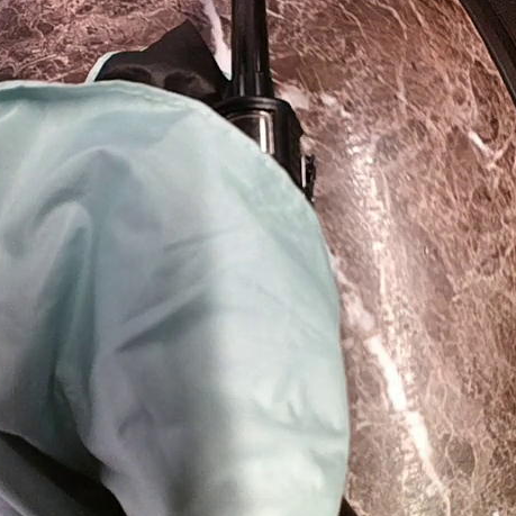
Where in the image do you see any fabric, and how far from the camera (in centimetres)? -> (x=125, y=292), 4.9 cm
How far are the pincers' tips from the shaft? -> The shaft is located 10.2 cm from the end effector's fingertips.
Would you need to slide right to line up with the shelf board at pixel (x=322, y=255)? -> I'd need a view that shows the shelf board, and this one doesn't.
